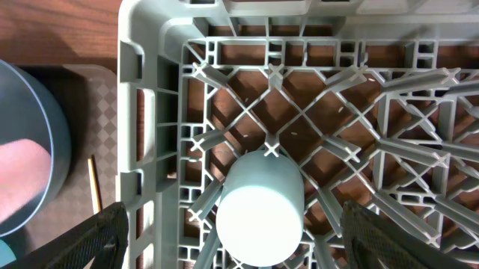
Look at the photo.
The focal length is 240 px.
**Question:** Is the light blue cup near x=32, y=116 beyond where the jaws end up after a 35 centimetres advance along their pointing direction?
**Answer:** No

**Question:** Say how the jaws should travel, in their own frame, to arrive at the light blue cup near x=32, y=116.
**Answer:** Left 25.2 centimetres, down 3.3 centimetres, forward 20.3 centimetres

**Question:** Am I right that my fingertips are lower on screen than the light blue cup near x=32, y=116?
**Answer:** Yes

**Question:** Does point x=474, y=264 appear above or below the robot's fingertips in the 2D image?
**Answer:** Below

